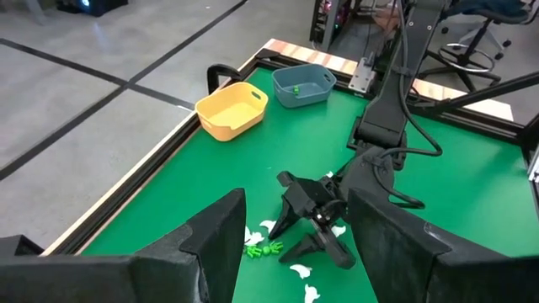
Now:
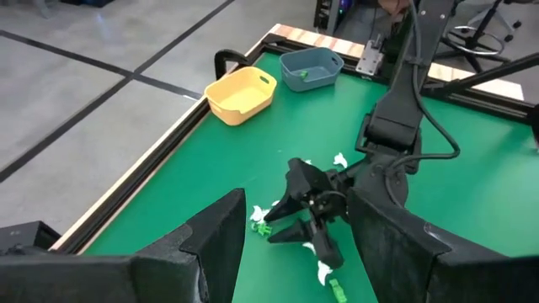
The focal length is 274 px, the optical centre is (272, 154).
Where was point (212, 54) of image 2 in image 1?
[205, 68]
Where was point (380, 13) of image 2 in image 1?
[374, 28]
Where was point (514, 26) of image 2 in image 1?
[504, 45]
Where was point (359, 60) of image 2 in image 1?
[351, 77]
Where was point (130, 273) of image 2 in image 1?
on the gripper
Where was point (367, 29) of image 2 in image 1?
[362, 44]
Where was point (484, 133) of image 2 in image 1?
[475, 153]
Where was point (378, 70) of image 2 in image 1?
[370, 88]
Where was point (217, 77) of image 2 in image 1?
[209, 92]
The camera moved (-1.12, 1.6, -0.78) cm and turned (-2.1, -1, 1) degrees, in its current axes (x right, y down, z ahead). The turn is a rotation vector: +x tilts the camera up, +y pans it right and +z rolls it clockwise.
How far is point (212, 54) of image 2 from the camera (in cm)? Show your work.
Match in image 1: (205, 68)
Lens distortion: small
Corrected for the turn = (205, 68) rotated by (2.1, 1, -1) degrees = (208, 58)
Disparity in x = 208 - 212 = -4 px, too small to triangulate
Estimated depth ~ 251.5 cm
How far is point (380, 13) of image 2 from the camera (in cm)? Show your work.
Match in image 1: (374, 28)
Lens distortion: small
Corrected for the turn = (374, 28) rotated by (2.1, 1, -1) degrees = (379, 13)
Disparity in x = 379 - 380 = -1 px, too small to triangulate
Estimated depth ~ 303.2 cm
